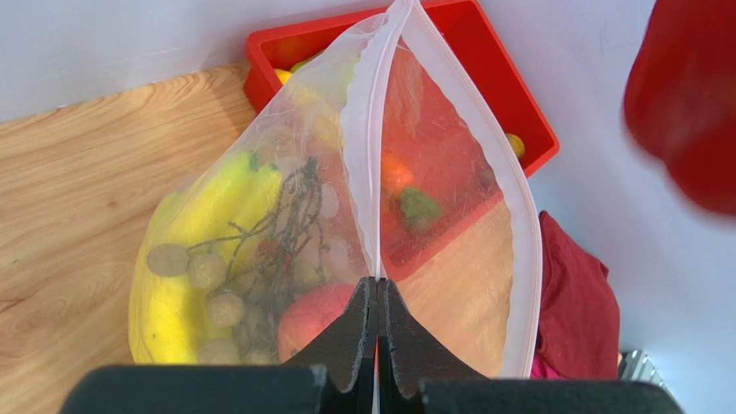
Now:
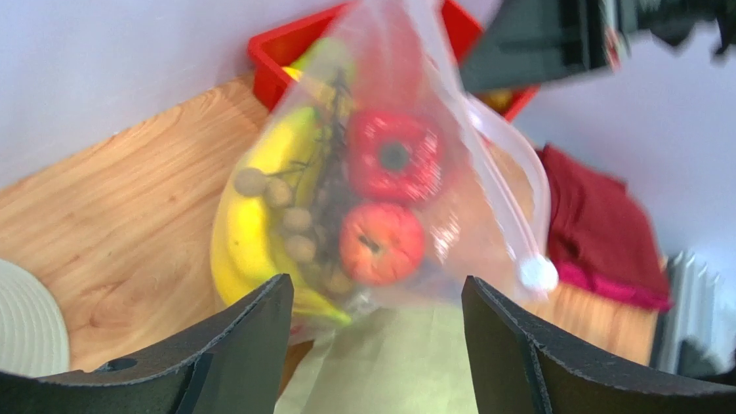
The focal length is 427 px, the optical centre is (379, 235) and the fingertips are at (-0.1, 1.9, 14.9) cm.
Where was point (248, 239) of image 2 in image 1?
[167, 331]
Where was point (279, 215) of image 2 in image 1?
[205, 302]
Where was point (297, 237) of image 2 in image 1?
[219, 343]
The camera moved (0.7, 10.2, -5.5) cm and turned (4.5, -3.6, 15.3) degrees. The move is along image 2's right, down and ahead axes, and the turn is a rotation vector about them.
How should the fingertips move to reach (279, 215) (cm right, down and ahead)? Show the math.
Match in image 1: (205, 302)
Lens distortion: small
With the camera's turn undone = (205, 302) rotated by (-4.5, 3.6, -15.3) degrees = (260, 375)
Shift in y = 375 - 215 = 160 px
Pixels from centre = 375 - 235 = 140 px
Depth = (focal length * move down - pixels from centre * move ahead) / shift = (427 * 10.2 - 140 * (-5.5)) / 160 = (4355.4 - (-770)) / 160 = 5125.4 / 160 = 32.0 cm
Right of the camera = (x - centre x) * depth / focal length = (279 - 379) * 32.0 / 427 = -7.5 cm
Down from the camera = (y - centre y) * depth / focal length = (215 - 235) * 32.0 / 427 = -1.5 cm
From the fingertips = (right, down, depth) - fingertips = (-7.5, -1.5, 32.0) - (-0.1, 1.9, 14.9) = (-7.4, -3.4, 17.1) cm
Would closing now pinch that exact spot? no
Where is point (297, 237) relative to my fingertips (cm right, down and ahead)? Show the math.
Match in image 1: (219, 343)
Lens distortion: small
With the camera's turn undone = (219, 343) rotated by (-4.5, 3.6, -15.3) degrees = (283, 412)
Shift in y = 412 - 237 = 175 px
Pixels from centre = 412 - 235 = 177 px
Depth = (focal length * move down - pixels from centre * move ahead) / shift = (427 * 10.2 - 177 * (-5.5)) / 175 = (4355.4 - (-973.5)) / 175 = 5328.9 / 175 = 30.5 cm
Right of the camera = (x - centre x) * depth / focal length = (297 - 379) * 30.5 / 427 = -5.9 cm
Down from the camera = (y - centre y) * depth / focal length = (237 - 235) * 30.5 / 427 = 0.1 cm
From the fingertips = (right, down, depth) - fingertips = (-5.9, 0.1, 30.5) - (-0.1, 1.9, 14.9) = (-5.8, -1.8, 15.6) cm
Would closing now pinch that exact spot? no
